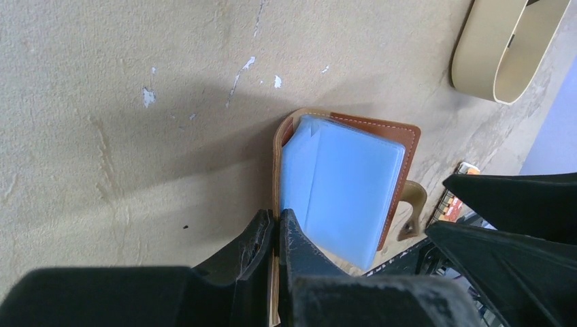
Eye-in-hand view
Measured from the camera, point 212,259 is 82mm away.
The estimated depth of point 29,105 from the camera is 110mm.
Of the two, point 309,107 and point 480,62, the farther is point 480,62.
Between point 67,257 and point 405,151, the more distant from the lens is point 405,151.
Along the camera's viewing axis, point 370,199 is 172mm out.
Point 309,107 lies at a distance from point 212,259 of about 132mm.
